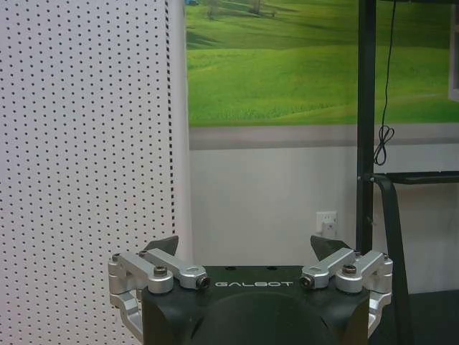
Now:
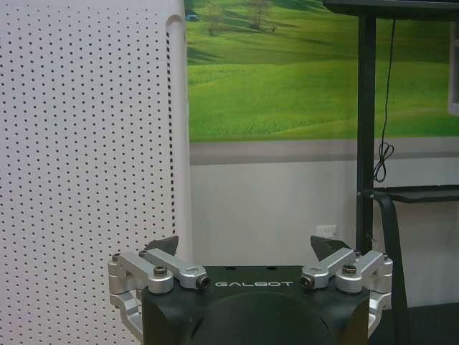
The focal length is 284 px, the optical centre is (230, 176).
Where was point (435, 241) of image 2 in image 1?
[435, 227]
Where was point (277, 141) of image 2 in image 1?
[277, 127]
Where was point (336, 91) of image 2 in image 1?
[336, 76]
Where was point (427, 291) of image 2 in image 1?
[428, 277]
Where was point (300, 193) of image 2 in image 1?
[300, 179]
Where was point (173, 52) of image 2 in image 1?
[172, 22]
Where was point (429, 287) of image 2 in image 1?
[429, 273]
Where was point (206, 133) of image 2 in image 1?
[205, 118]
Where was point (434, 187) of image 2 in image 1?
[435, 172]
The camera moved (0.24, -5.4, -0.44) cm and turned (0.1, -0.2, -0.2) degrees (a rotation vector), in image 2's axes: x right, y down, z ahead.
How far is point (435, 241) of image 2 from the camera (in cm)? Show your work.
In image 1: (435, 227)
Lens distortion: small
Without the rotation = (435, 227) rotated by (-0.1, 0.2, 0.2) degrees = (436, 228)
Disparity in y = 228 - 241 = -13 px
Pixels from centre = 228 - 176 = 52 px
Depth = (focal length * move down - pixels from centre * move ahead) / disparity = (284 * (-5.4) - 52 * (-0.44)) / (-13) = (-1533.6 - (-22.88)) / (-13) = -1510.72 / (-13) = 116.2 cm
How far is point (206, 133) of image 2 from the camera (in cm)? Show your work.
In image 1: (205, 118)
Lens distortion: small
Without the rotation = (205, 118) rotated by (-0.1, 0.2, 0.2) degrees = (206, 118)
Disparity in y = 118 - 133 = -15 px
Pixels from centre = 118 - 176 = -58 px
Depth = (focal length * move down - pixels from centre * move ahead) / disparity = (284 * (-5.4) - (-58) * (-0.44)) / (-15) = (-1533.6 - 25.52) / (-15) = -1559.12 / (-15) = 103.9 cm
